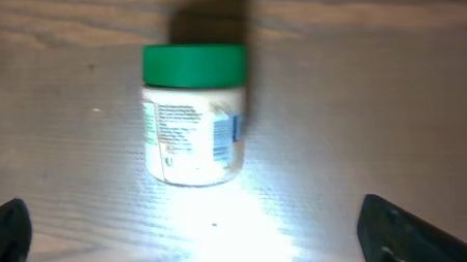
Q1. How far forward is the jar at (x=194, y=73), measured from the fingertips along where the gripper points?
A1. Roughly 10.4 centimetres.

Q2. How much should the hand move up or down, in its own frame, to line up with the jar?
A2. Up: 1.0 centimetres.

Q3. My fingers vs the jar: how far apart, left to right?
A3. Right: 0.3 centimetres.

